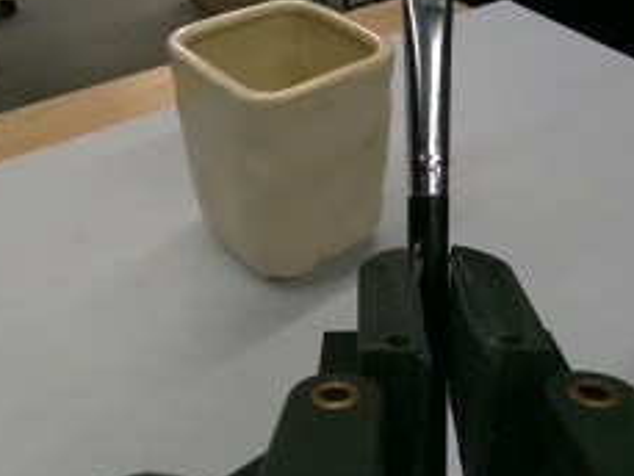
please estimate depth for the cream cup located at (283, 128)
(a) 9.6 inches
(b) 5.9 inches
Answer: a
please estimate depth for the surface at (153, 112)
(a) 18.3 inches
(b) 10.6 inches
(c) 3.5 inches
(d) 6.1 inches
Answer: a
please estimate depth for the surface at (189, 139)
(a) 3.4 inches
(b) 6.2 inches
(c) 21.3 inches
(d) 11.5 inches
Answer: d
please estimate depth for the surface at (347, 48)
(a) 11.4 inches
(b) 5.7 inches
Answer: a
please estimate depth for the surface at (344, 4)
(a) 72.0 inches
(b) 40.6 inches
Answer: a
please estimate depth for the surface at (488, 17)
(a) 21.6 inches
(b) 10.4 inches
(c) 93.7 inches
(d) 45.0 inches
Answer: a
